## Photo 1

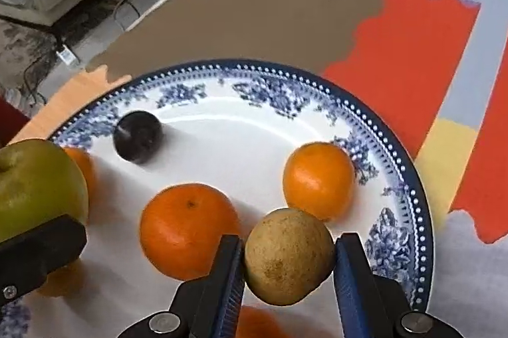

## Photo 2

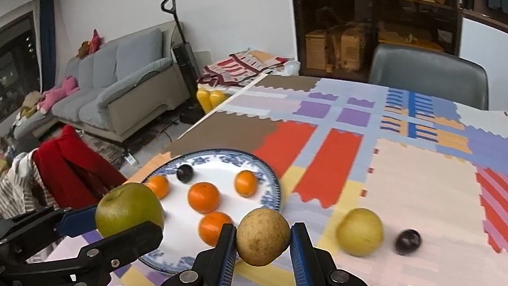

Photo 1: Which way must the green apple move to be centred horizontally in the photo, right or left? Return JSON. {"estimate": "right"}
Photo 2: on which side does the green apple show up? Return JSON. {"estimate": "left"}
